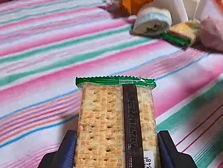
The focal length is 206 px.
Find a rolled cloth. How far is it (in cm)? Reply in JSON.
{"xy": [151, 19], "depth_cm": 29.9}
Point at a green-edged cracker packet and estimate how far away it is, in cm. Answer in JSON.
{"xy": [183, 31], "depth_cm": 30.6}
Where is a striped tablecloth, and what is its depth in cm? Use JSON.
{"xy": [4, 80], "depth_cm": 19.8}
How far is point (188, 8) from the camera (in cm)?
37.7
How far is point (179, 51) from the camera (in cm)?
28.6
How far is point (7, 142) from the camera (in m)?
0.142
